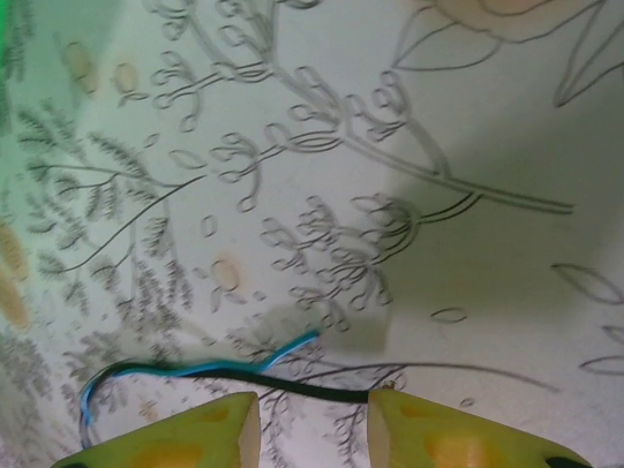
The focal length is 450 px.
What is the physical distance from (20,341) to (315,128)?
9.32 inches

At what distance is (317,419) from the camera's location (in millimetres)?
118

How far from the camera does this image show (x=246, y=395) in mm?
87

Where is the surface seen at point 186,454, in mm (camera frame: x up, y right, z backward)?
(-35, -20, -71)

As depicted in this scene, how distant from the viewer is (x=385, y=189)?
82 mm

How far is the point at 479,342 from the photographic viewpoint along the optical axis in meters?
0.08

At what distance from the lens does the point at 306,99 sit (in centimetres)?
8.4

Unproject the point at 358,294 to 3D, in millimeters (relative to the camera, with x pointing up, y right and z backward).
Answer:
(-13, 10, -94)

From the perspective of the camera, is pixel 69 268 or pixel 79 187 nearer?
pixel 79 187

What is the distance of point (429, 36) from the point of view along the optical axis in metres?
0.07

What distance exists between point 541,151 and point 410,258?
0.03m

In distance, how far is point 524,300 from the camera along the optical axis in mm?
75

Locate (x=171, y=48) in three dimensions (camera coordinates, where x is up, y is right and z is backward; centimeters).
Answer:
(4.1, -3.1, -9.9)

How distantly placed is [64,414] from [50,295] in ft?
0.31

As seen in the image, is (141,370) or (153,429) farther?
(141,370)

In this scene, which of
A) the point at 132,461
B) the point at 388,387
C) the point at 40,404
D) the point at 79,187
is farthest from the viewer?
the point at 40,404

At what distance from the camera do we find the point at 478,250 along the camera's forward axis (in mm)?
76

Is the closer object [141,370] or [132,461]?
[132,461]

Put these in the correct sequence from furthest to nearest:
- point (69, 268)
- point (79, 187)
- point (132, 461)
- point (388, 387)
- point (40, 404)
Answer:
point (40, 404), point (69, 268), point (79, 187), point (388, 387), point (132, 461)

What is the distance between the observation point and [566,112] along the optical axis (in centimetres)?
6.2

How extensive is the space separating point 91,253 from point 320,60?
0.11m

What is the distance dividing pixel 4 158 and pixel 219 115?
118 millimetres

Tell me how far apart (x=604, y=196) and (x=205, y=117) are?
3.05 inches
